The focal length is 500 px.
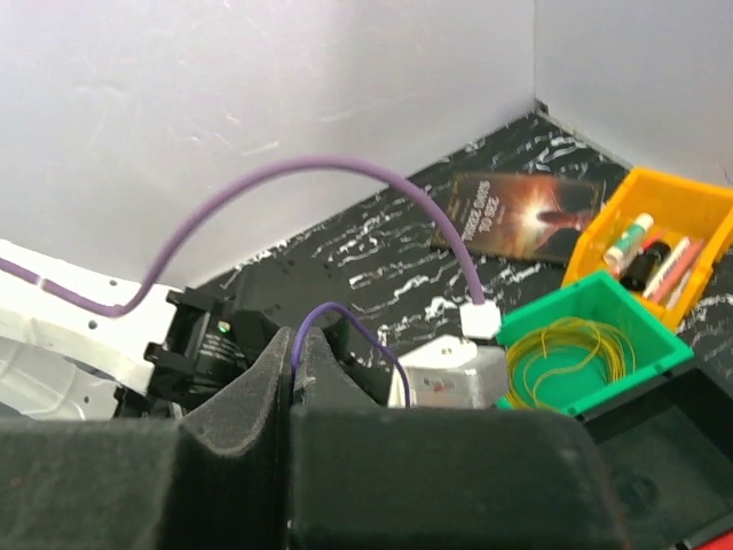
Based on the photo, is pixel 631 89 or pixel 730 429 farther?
pixel 631 89

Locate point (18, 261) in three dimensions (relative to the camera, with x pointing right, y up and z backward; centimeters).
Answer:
(-22.7, 0.9, -30.4)

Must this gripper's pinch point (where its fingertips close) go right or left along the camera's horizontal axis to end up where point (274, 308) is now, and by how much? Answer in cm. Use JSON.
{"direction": "left", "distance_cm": 3.2}

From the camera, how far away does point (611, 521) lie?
31 mm

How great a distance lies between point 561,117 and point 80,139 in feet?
2.415

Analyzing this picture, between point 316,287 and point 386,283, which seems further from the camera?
point 386,283

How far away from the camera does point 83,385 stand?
451 millimetres

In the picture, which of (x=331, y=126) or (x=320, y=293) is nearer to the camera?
(x=320, y=293)

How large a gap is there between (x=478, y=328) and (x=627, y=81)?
59.2 cm

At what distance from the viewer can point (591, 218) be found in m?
0.681

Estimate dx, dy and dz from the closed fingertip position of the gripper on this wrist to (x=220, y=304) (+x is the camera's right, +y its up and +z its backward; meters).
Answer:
(-0.086, -0.002, -0.206)

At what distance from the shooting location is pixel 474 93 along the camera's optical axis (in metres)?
0.844

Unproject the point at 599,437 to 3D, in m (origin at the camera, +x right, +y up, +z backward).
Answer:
(0.223, -0.157, -0.495)

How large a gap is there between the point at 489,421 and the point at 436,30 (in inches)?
31.54

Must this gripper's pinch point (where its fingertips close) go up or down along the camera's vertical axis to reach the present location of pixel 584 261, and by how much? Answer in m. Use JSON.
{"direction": "up", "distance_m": 0.034}

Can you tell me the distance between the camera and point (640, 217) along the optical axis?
0.653 meters

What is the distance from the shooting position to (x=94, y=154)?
0.634 meters

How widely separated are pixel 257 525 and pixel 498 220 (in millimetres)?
698

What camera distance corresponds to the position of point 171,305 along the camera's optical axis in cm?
33.4

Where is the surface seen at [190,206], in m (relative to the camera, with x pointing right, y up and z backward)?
(-0.272, 0.105, -0.746)

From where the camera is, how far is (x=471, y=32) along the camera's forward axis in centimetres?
76.7

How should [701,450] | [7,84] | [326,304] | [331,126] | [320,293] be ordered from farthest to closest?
[331,126] → [7,84] → [701,450] → [320,293] → [326,304]

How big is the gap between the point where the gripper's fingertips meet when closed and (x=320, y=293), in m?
0.145

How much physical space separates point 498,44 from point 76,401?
2.527 ft

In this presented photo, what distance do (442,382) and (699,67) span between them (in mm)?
569

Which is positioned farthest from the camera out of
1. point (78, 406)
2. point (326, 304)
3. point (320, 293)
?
point (78, 406)

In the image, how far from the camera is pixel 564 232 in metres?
0.680
